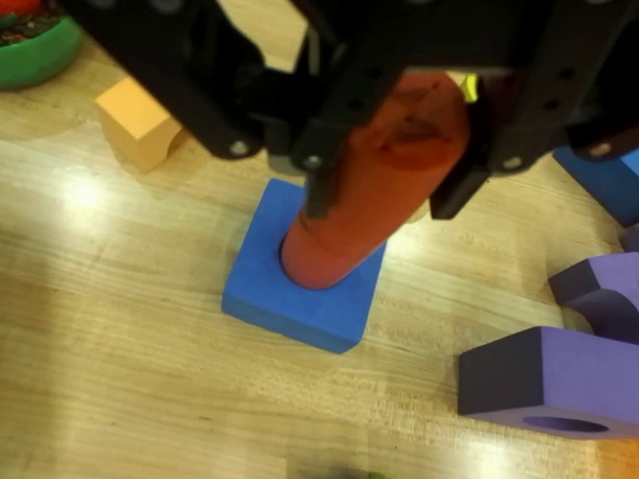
Okay, the spot at pixel [618, 328] versus the spot at pixel [28, 416]: which one's closer to the camera?
The spot at pixel [28, 416]

which one is more distant the spot at pixel [638, 188] or the spot at pixel [11, 90]
The spot at pixel [638, 188]

Say how far the spot at pixel [152, 147] is from the spot at pixel [626, 221].
14.4 in

